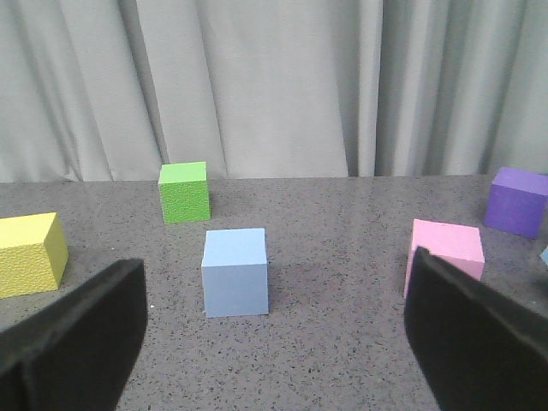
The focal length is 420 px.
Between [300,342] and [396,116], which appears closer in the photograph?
[300,342]

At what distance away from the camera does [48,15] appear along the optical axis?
592 millimetres

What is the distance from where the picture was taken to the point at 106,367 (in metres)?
0.083

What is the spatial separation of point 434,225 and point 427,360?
1.175ft

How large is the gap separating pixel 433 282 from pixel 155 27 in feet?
1.867

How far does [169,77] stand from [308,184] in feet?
0.853

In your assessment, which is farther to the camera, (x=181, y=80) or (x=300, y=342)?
(x=181, y=80)

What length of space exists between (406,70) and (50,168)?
1.881ft

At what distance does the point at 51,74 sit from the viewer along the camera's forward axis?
63.1 centimetres

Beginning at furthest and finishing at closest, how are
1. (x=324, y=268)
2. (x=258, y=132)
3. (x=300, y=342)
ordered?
(x=258, y=132), (x=324, y=268), (x=300, y=342)

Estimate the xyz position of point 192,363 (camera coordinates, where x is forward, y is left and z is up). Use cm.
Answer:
(35.8, 7.0, -15.0)

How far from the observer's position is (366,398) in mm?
325

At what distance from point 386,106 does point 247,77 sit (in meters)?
0.224

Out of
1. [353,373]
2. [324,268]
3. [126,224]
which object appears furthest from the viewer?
[126,224]

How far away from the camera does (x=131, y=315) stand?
93mm

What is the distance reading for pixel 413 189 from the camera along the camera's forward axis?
0.631m

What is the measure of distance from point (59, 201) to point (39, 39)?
235 mm

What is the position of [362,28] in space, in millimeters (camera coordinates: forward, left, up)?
(586, -122, 219)

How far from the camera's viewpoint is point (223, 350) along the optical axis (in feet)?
1.212

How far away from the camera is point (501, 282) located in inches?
17.29

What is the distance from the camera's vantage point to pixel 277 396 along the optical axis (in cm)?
32.8

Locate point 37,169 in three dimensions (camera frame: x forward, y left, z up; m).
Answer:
(0.677, 0.379, 0.028)

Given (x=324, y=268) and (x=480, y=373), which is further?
(x=324, y=268)
